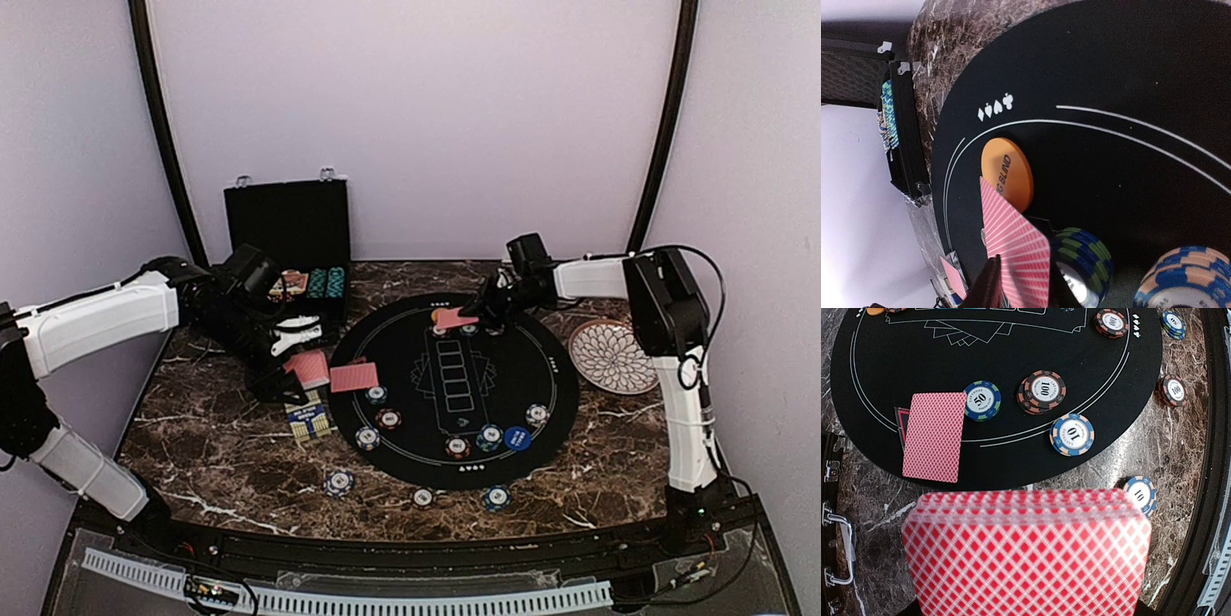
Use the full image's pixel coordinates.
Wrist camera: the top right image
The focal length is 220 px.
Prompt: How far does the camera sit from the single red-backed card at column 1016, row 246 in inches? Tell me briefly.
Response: Looks like 3.5 inches.

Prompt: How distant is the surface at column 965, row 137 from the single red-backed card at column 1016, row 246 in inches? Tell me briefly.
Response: Somewhere around 4.2 inches.

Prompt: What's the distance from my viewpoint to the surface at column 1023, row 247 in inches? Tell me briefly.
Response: 3.2 inches or so.

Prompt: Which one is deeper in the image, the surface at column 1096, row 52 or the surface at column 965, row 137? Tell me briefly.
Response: The surface at column 965, row 137 is the more distant one.

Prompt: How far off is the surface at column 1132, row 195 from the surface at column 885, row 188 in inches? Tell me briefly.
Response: It comes to 29.5 inches.

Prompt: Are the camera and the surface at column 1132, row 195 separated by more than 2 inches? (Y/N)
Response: Y

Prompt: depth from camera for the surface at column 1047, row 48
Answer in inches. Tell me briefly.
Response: It's roughly 3.6 inches from the lens.

